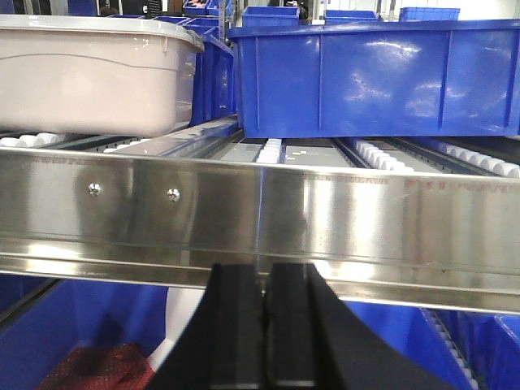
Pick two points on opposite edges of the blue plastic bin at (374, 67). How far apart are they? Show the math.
Real span ≈ 16.8 cm
Opposite edges: (374, 23), (375, 134)
Span in the image = √((375 − 374)² + (134 − 23)²) = 111 px
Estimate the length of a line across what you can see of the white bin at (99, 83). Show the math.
Real span ≈ 15.3 cm
Opposite edges: (97, 133), (102, 18)
Span in the image = √((102 − 97)² + (133 − 18)²) = 115 px
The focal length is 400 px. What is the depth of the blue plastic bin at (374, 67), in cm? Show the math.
Depth = focal length × real span ÷ span in the image = 400 × 16.8 ÷ 111 = 60.5 cm
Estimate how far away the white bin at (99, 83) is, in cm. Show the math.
Depth = focal length × real span ÷ span in the image = 400 × 15.3 ÷ 115 = 53.2 cm
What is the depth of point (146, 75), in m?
0.531
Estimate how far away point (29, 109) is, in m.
0.557
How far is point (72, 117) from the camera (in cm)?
55.4
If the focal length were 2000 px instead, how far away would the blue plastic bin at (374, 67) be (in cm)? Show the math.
Depth = focal length × real span ÷ span in the image = 2000 × 16.8 ÷ 111 = 302.7 cm
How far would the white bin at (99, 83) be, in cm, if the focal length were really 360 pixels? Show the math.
Depth = focal length × real span ÷ span in the image = 360 × 15.3 ÷ 115 = 47.9 cm
